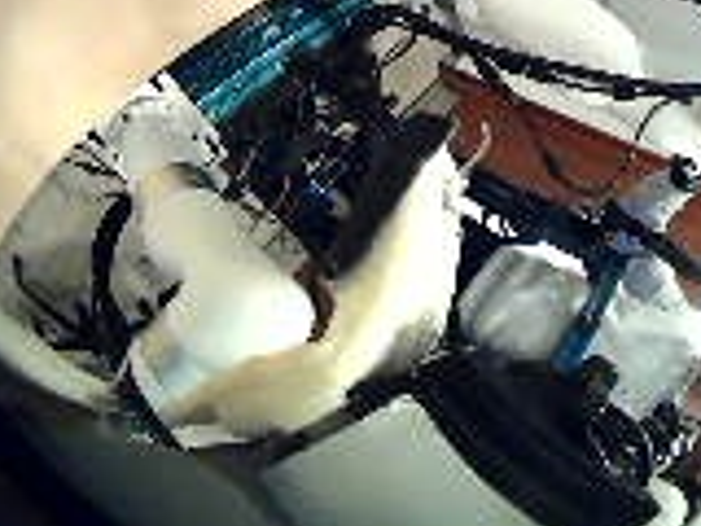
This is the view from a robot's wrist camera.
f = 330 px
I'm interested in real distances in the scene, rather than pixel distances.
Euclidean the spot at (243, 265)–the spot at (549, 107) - 1.79 m
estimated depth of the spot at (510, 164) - 1.55 m
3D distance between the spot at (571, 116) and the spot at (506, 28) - 1.58 m
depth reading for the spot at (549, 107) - 1.45 m
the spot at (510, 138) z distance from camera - 1.57 m
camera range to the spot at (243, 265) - 0.27 m
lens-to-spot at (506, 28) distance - 0.25 m
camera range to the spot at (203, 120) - 0.43 m
